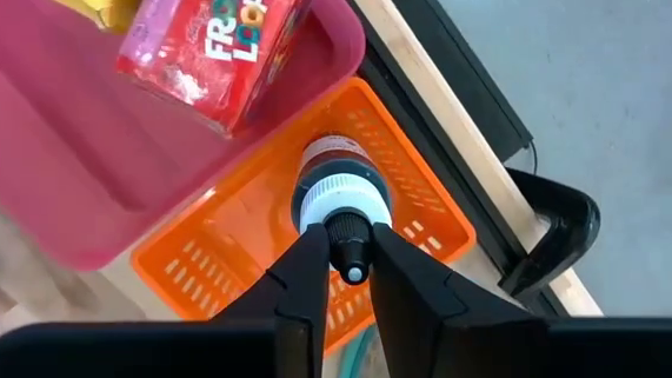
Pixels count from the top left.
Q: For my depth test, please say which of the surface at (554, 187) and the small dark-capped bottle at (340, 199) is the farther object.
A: the surface at (554, 187)
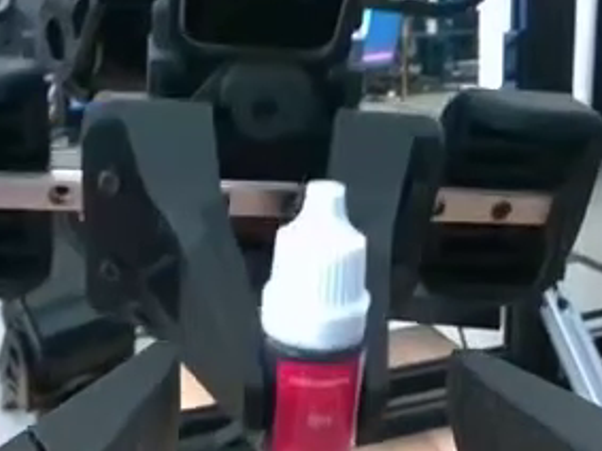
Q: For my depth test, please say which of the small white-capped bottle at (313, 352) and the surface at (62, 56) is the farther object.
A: the surface at (62, 56)
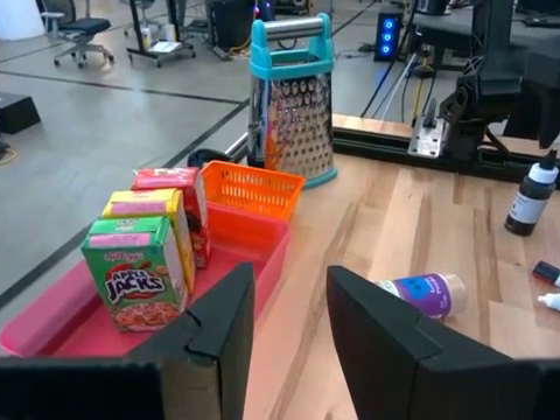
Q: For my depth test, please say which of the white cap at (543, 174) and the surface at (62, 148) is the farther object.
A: the surface at (62, 148)
